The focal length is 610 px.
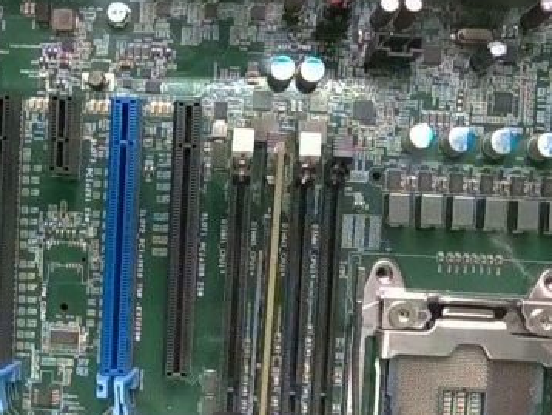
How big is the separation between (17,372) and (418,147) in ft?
0.501

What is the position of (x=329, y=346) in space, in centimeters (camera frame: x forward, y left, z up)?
(20.3, -1.8, -4.7)

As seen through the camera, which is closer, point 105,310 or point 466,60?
point 105,310

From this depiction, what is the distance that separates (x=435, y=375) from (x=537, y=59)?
0.364 ft

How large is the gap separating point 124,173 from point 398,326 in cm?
10.3

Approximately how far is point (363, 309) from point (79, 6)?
14.0 centimetres

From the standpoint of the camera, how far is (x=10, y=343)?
0.194 meters

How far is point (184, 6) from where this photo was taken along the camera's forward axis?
206mm

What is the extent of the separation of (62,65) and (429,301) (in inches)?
5.74

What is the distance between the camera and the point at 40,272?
200mm

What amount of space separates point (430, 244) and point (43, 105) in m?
0.139

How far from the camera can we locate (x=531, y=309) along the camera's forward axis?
207 mm

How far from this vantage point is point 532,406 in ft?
0.683

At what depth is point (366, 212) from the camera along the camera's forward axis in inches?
8.19

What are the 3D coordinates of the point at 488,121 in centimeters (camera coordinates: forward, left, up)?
(21.3, -7.0, 2.9)

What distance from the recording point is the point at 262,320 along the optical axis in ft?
0.660

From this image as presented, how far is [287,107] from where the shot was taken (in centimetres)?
20.8

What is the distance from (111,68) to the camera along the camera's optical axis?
0.204 metres

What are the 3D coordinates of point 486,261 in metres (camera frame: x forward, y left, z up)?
(0.210, -0.070, -0.018)
